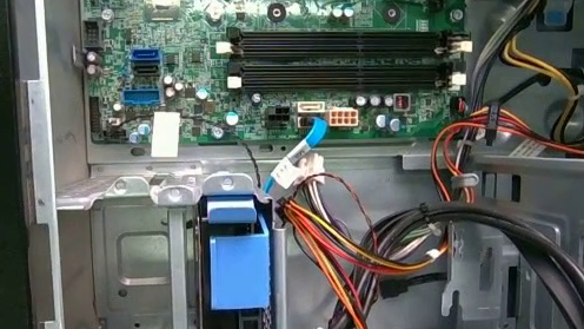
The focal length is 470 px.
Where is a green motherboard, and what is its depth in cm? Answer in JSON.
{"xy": [237, 15], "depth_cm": 29.0}
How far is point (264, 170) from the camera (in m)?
0.311
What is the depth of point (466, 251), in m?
0.276
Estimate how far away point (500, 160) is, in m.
0.267
